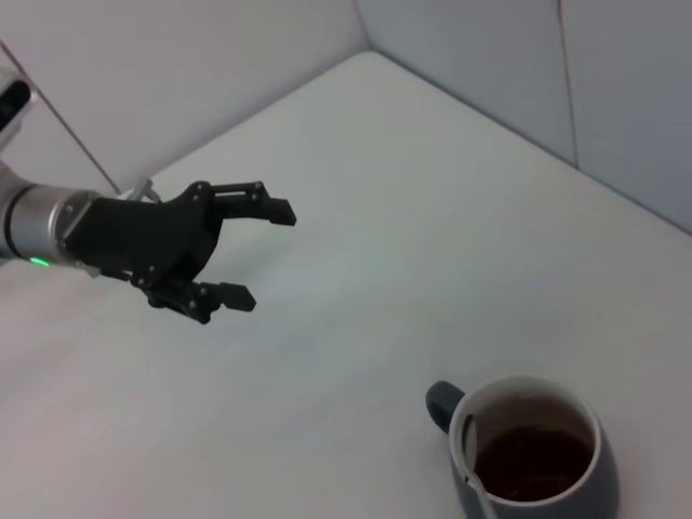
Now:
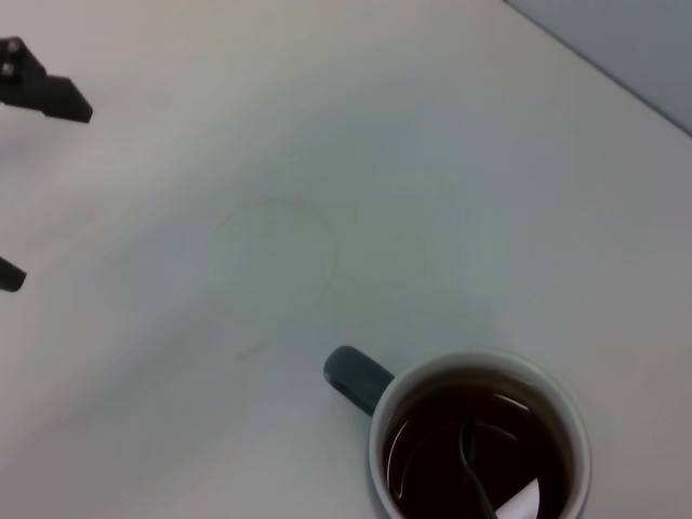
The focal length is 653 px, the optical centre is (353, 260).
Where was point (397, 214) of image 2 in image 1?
[490, 316]
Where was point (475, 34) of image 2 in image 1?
[552, 194]
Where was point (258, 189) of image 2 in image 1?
[390, 301]
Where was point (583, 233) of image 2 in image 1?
[633, 326]
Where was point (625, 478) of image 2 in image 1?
[663, 502]
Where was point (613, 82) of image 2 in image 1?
[658, 222]
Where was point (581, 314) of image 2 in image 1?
[630, 383]
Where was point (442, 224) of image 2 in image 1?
[524, 322]
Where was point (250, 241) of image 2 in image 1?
[383, 335]
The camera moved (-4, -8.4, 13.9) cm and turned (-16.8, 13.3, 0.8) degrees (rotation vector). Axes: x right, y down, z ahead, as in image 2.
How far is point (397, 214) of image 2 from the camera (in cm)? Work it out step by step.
Same point in image 1: (490, 316)
Lens distortion: small
Without the rotation = (490, 316) rotated by (16.8, -13.3, -0.8) degrees = (336, 122)
Parallax in y = 122 − 214 = -92 px
Pixels from centre = 122 − 260 = -138 px
Depth = (focal length × move down − pixels from centre × move ahead) / parallax = (653 × (-8.4) − (-138) × 13.9) / (-92) = (-5485.2 − (-1918.2)) / (-92) = -3567 / (-92) = 38.8 cm
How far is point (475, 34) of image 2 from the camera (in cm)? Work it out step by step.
Same point in image 1: (552, 194)
Lens distortion: small
Without the rotation = (552, 194) rotated by (16.8, -13.3, -0.8) degrees = (400, -7)
Parallax in x = 400 − 475 = -75 px
Pixels from centre = 400 − 353 = 47 px
Depth = (focal length × move right − pixels from centre × move ahead) / parallax = (653 × (-4) − 47 × 13.9) / (-75) = (-2612 − 653.3) / (-75) = -3265.3 / (-75) = 43.5 cm
